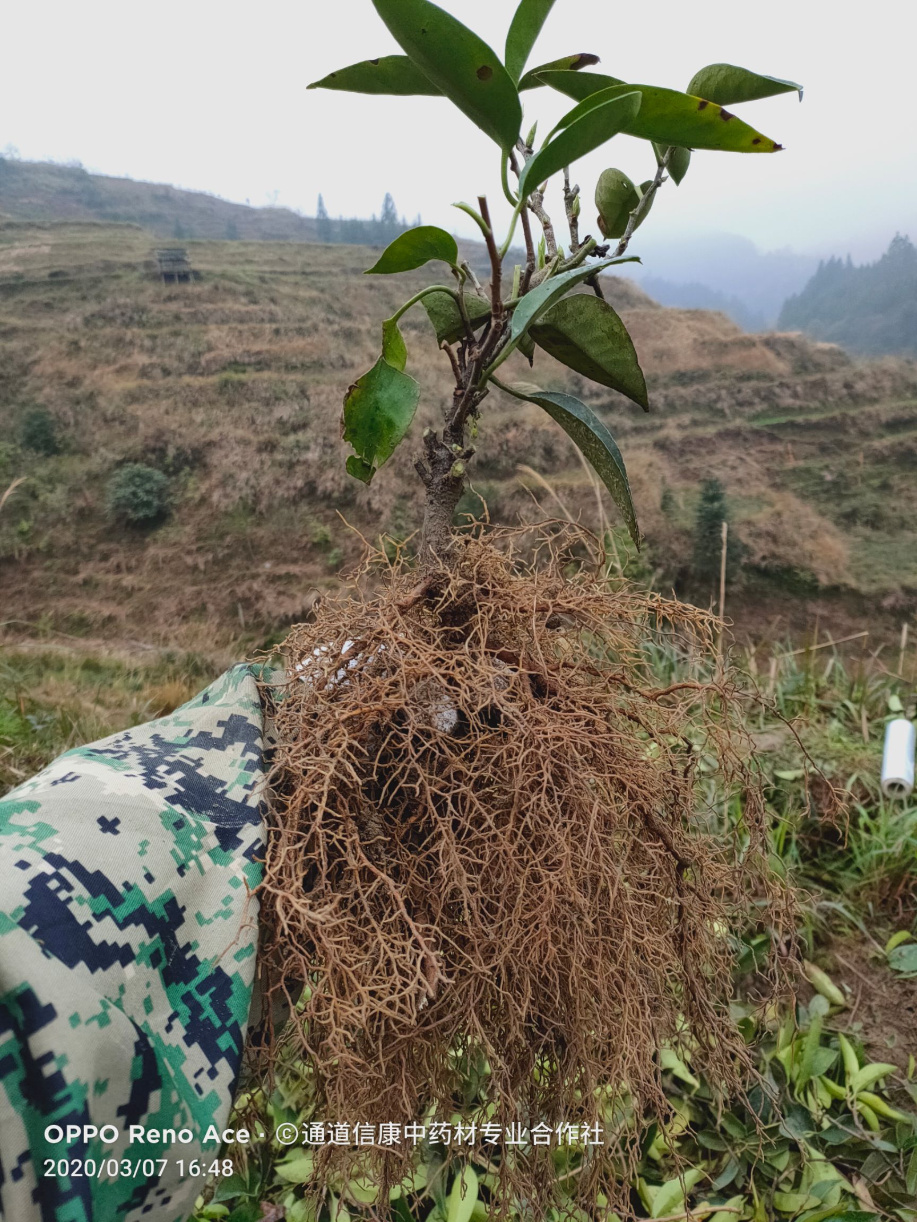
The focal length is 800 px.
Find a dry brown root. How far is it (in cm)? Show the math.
Position in the image: (505, 849)
Edges: (505, 1187), (510, 537)
Apparent span = √((510 - 505)² + (1187 - 537)²) = 650 px
Physical span ≈ 33.2 cm
Distance from the camera = focal length · physical span / apparent span = 800 · 33.2 / 650 = 40.9 cm
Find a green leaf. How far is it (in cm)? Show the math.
Position in the image: (668, 114)
Edges: (541, 75), (778, 148)
Apparent span = √((778 - 541)² + (148 - 75)²) = 248 px
Physical span ≈ 10.6 cm
Distance from the camera = focal length · physical span / apparent span = 800 · 10.6 / 248 = 34.2 cm
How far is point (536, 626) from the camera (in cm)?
43.5
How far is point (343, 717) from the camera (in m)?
0.387
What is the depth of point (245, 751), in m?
0.409
